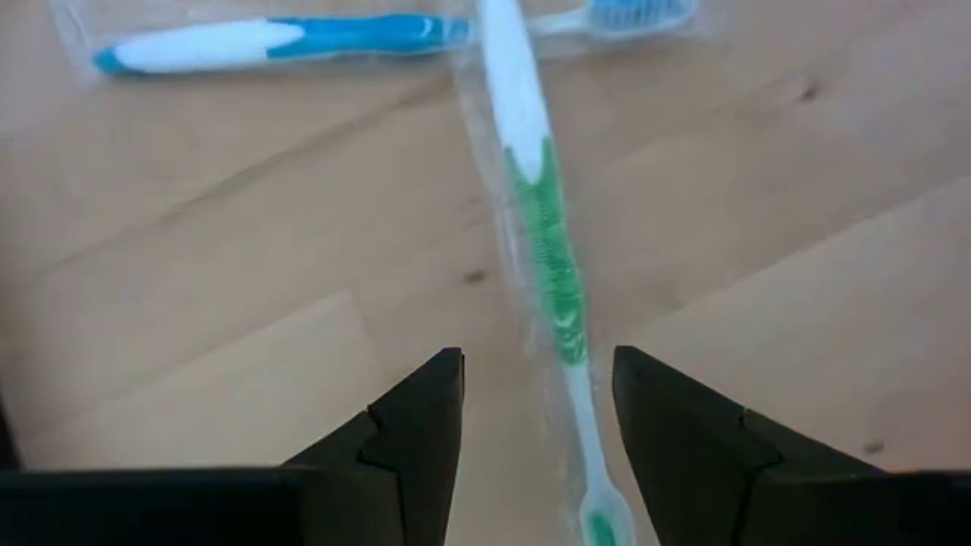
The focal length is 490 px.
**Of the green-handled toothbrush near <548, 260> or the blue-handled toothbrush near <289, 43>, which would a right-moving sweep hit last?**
the green-handled toothbrush

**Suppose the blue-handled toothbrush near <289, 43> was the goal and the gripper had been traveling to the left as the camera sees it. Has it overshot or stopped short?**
stopped short

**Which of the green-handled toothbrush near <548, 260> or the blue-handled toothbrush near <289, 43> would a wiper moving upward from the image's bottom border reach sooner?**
the green-handled toothbrush

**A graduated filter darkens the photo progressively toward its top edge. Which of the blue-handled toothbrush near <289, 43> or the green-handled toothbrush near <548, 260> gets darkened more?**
the blue-handled toothbrush

